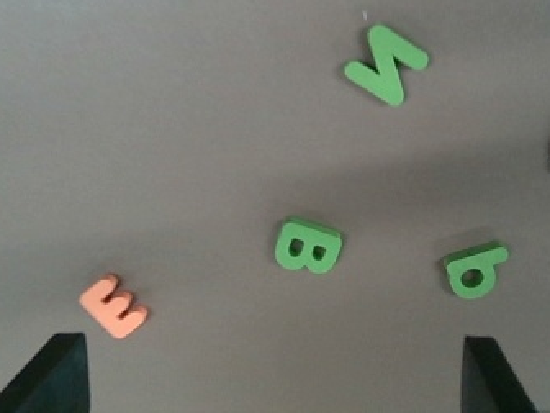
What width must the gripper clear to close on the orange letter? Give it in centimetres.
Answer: 2.3cm
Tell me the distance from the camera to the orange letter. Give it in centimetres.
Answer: 32.9cm
